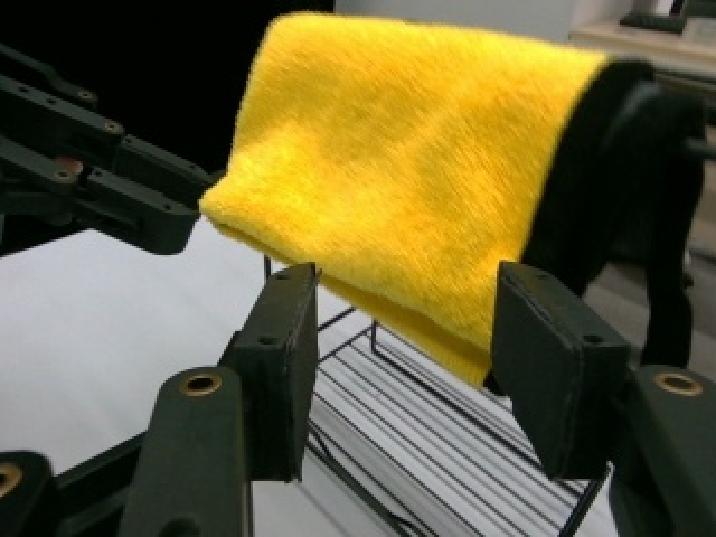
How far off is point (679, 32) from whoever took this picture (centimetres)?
122.9 centimetres
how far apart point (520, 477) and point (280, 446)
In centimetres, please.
31.3 centimetres
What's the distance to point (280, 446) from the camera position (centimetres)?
7.4 centimetres
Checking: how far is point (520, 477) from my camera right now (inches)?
13.2 inches
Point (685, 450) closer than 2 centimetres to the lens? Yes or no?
No
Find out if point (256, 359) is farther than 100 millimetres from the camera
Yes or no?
No
